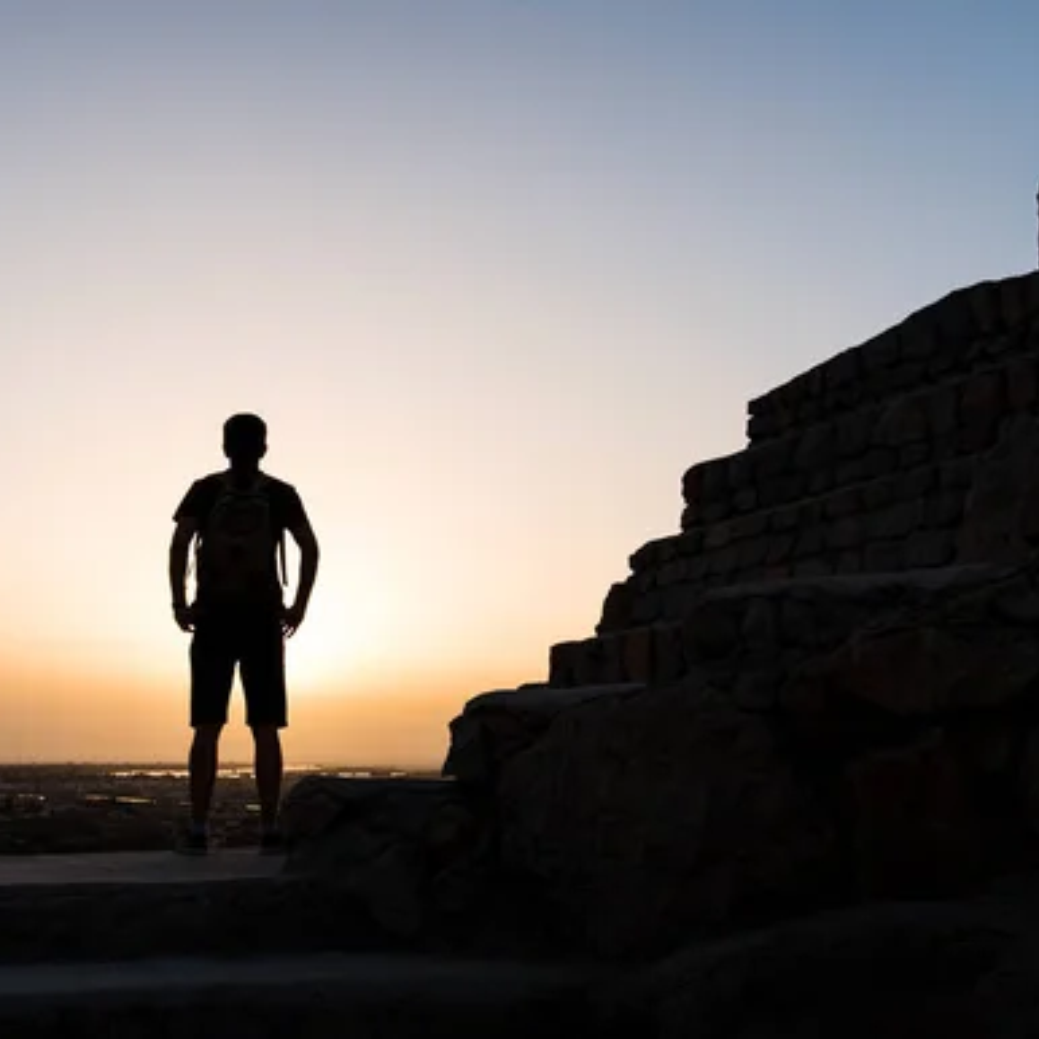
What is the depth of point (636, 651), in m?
8.24
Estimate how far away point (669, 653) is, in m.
7.69
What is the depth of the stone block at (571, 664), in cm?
932.0
